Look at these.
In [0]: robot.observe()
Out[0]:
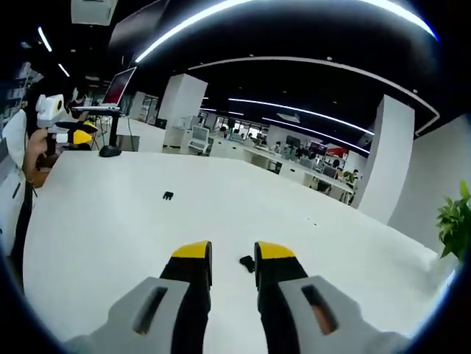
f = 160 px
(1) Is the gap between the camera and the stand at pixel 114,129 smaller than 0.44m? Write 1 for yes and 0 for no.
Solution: 0
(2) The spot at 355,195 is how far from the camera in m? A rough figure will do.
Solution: 2.1
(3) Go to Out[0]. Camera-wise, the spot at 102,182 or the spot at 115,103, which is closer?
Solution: spot at 102,182
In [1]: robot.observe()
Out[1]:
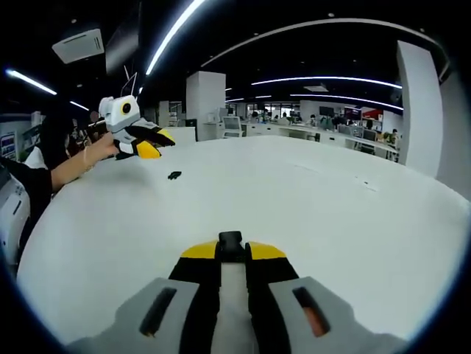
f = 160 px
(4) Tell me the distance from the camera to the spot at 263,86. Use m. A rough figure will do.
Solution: 4.9
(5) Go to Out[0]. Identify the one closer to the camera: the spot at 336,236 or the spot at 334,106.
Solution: spot at 336,236
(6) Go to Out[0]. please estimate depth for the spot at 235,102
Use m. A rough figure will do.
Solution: 4.9
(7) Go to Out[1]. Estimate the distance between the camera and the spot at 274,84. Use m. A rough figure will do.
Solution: 4.8
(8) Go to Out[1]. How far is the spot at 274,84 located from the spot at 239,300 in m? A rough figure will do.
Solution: 5.9
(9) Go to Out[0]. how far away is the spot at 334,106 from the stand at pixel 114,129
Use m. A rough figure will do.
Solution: 4.4
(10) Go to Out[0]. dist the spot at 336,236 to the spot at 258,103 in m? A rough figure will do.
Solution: 5.0
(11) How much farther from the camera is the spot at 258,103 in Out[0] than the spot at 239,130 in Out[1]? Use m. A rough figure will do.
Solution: 1.4
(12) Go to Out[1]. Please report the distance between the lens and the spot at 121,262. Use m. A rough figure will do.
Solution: 0.1
